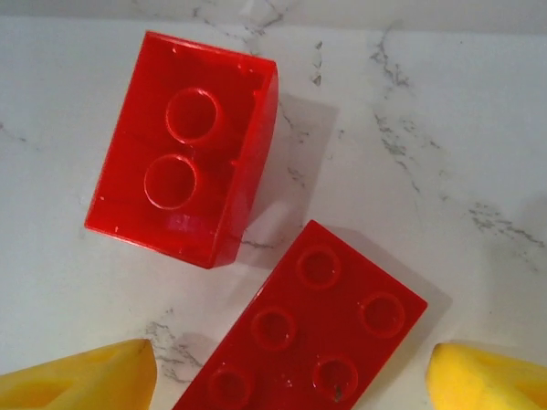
Which edge should a side-to-side scan start from, right or left, if the long red lego seen at (301, 347) is meant to come ahead of the shorter red lego seen at (188, 146)?
[1] right
[2] left
1
If the long red lego seen at (301, 347) were stacked directly on top of the shorter red lego seen at (188, 146), which way would the long red lego seen at (301, 347) have to shift sideways in the image: left or right?
[1] left
[2] right
1
